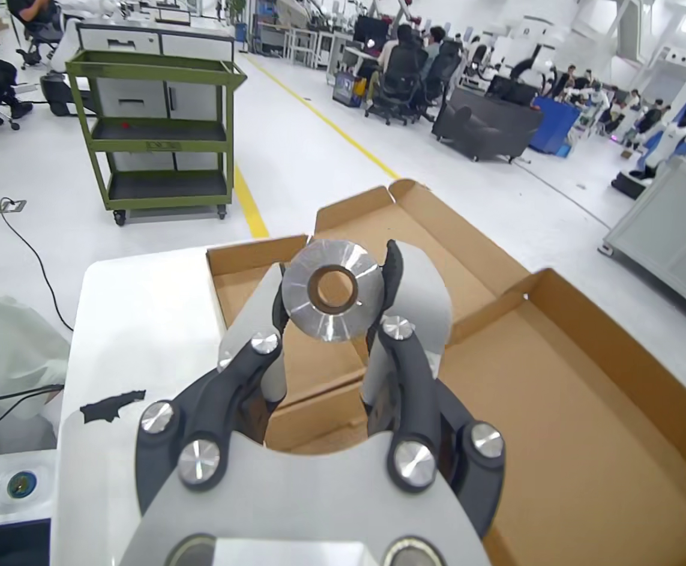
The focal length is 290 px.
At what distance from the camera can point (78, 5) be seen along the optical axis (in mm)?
1678

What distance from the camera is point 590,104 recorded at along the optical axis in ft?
14.77

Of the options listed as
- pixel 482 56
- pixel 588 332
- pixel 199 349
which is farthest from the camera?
pixel 482 56

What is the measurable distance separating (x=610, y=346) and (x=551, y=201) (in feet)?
10.77

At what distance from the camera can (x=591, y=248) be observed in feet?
7.79

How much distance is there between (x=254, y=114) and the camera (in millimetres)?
2755

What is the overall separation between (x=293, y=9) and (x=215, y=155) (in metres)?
4.52

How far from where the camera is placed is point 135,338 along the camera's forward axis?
17.24 inches

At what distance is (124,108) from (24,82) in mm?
2544

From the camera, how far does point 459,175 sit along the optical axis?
2811 mm

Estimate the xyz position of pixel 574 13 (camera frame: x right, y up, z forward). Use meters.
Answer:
(3.548, 4.061, 3.865)

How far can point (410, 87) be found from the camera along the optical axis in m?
3.30

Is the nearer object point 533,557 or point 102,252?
point 533,557

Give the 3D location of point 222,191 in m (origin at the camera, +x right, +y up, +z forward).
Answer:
(-0.687, 0.516, 1.523)

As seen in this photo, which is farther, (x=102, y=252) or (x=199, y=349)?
(x=102, y=252)

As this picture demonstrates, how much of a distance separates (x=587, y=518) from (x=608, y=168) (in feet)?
19.11

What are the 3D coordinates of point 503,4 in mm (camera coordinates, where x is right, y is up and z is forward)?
(2687, 4578, 4265)

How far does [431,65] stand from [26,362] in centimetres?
430.0

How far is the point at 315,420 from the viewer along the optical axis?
1.251 ft

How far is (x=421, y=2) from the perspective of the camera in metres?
4.98

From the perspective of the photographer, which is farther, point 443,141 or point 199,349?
point 443,141

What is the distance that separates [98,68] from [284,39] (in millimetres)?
4920

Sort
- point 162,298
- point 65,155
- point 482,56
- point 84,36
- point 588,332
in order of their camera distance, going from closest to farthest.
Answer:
1. point 588,332
2. point 162,298
3. point 84,36
4. point 65,155
5. point 482,56
